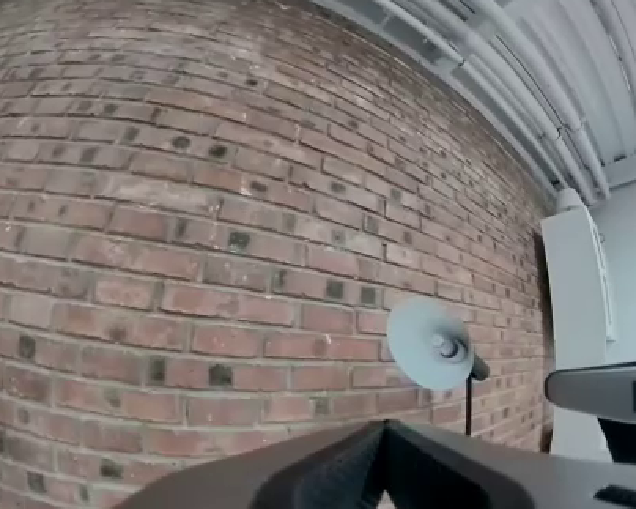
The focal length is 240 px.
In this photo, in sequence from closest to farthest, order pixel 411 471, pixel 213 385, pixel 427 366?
pixel 411 471 → pixel 427 366 → pixel 213 385

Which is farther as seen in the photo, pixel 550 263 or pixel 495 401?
pixel 550 263

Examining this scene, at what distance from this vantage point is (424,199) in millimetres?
684

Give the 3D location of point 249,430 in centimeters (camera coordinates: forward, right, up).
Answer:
(34.0, -13.3, -28.7)

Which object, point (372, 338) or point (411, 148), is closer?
point (372, 338)

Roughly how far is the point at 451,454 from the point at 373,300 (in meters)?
0.466

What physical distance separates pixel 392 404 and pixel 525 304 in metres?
0.859

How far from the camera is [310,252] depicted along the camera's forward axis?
0.493 meters

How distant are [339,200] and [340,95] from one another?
1.236 feet

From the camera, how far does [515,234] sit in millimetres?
924

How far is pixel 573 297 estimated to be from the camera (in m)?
0.714

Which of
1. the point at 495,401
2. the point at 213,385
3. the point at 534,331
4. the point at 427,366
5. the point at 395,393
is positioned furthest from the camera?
the point at 534,331

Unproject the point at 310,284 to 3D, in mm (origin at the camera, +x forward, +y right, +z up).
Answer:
(471, -15, -58)

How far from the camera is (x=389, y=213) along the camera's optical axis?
610 millimetres

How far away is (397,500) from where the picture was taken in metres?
0.064

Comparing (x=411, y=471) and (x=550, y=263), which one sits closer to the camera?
(x=411, y=471)

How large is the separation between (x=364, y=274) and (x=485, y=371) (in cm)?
35.2

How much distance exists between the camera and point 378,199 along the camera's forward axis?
608 mm

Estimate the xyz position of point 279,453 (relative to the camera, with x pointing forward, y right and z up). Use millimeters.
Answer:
(69, -18, -70)

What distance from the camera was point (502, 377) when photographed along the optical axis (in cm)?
60.5

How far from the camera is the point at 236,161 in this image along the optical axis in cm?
49.7

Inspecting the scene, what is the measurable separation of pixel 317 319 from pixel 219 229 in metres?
0.244

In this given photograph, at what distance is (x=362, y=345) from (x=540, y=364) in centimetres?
106.4
